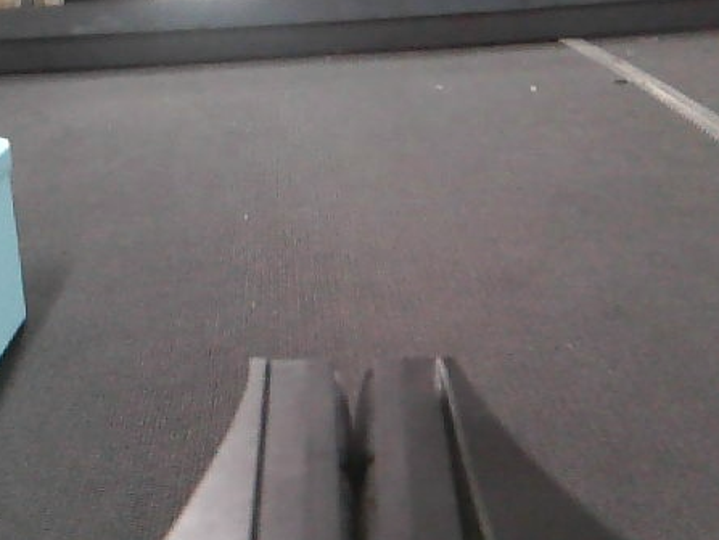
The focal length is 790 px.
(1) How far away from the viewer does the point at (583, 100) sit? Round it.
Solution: Approx. 75 centimeters.
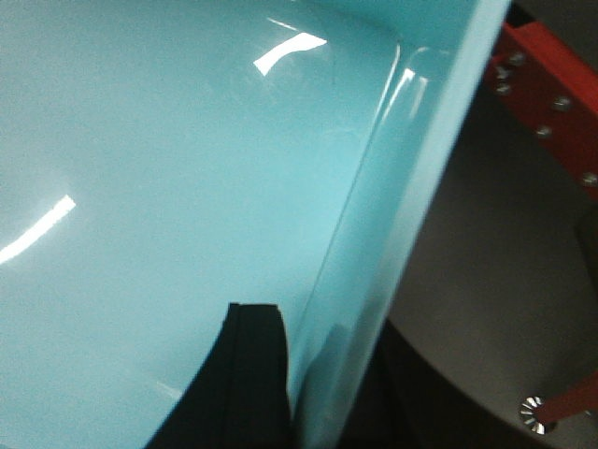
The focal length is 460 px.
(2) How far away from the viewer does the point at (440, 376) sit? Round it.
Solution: Approx. 8 centimeters.
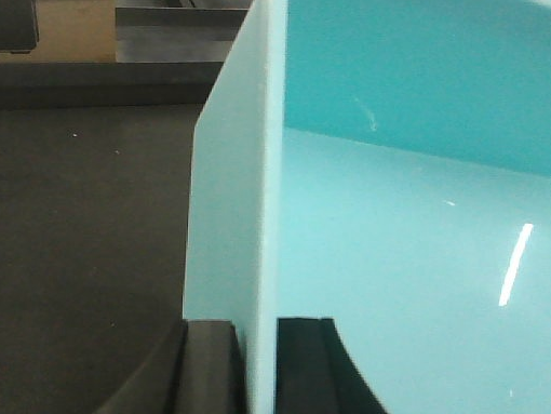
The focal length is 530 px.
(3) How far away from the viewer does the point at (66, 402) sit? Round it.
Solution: Approx. 50 centimeters.
